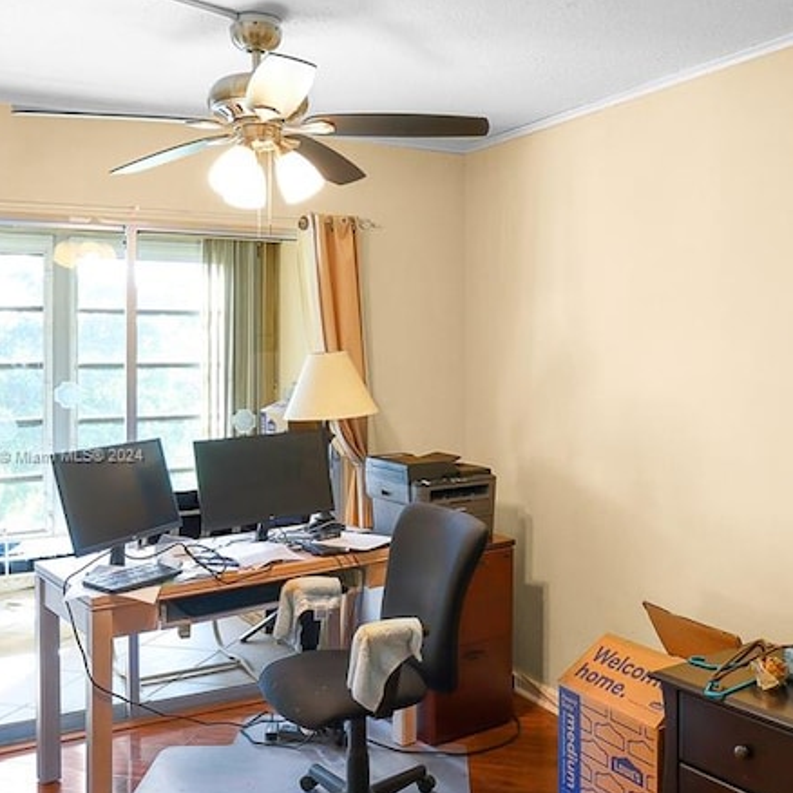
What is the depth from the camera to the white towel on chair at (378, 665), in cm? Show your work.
Edge pixels: (417, 619), (352, 699)
Actual size parallel to the image plane ≈ 31.2 cm
Size in pixels = sqrt((417 - 352)^2 + (699 - 619)^2) = 103 px
Focal length ≈ 920 px
Depth = focal length * actual size / size in pixels = 920 * 31.2 / 103 = 278.7 cm
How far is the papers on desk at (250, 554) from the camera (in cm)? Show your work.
Edge pixels: (218, 550), (292, 555)
Actual size parallel to the image plane ≈ 28.5 cm
Size in pixels = sqrt((292 - 218)^2 + (555 - 550)^2) = 74 px
Depth = focal length * actual size / size in pixels = 920 * 28.5 / 74 = 354.3 cm
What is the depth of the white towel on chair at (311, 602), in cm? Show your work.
Edge pixels: (277, 608), (341, 607)
Actual size parallel to the image plane ≈ 22.9 cm
Size in pixels = sqrt((341 - 277)^2 + (608 - 607)^2) = 64 px
Depth = focal length * actual size / size in pixels = 920 * 22.9 / 64 = 329.2 cm
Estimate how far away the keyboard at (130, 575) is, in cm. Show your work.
Edge pixels: (82, 583), (179, 569)
Actual size parallel to the image plane ≈ 33.5 cm
Size in pixels = sqrt((179 - 82)^2 + (583 - 569)^2) = 98 px
Depth = focal length * actual size / size in pixels = 920 * 33.5 / 98 = 314.5 cm
